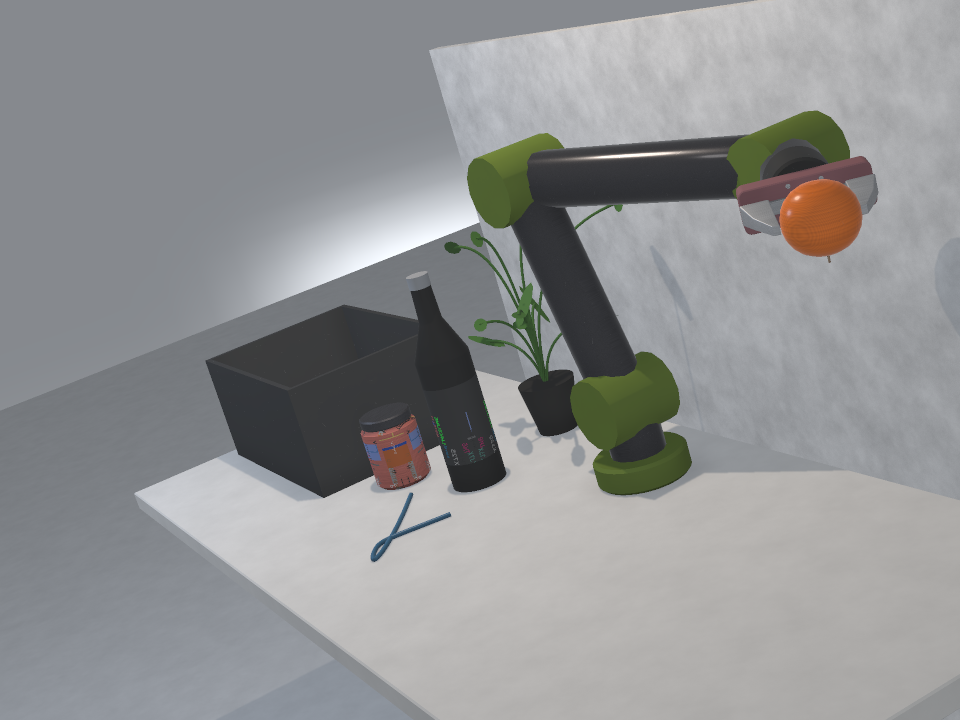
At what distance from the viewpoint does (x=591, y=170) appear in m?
1.832

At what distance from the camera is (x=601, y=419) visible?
1894mm

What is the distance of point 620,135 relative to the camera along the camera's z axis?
2.247m

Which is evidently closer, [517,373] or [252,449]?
[252,449]

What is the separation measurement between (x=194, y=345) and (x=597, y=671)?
5263 mm

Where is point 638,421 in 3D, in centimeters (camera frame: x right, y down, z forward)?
(19.5, 7.6, 189.0)

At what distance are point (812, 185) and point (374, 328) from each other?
1.160 m

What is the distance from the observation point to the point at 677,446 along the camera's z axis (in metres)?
1.922

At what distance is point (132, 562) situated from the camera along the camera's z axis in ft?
13.666

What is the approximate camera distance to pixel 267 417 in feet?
7.632

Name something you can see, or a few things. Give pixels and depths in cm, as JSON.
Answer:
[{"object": "jar", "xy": [394, 446], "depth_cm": 215.0}]

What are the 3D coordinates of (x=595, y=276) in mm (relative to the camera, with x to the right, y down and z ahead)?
(144, -104, 1917)

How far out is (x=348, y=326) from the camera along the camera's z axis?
2.619 metres

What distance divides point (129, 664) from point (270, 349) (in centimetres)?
126.9

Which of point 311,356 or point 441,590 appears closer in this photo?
point 441,590

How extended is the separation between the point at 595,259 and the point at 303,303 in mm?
4419

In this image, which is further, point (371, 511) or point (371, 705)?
point (371, 705)

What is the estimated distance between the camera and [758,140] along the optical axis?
5.495 feet
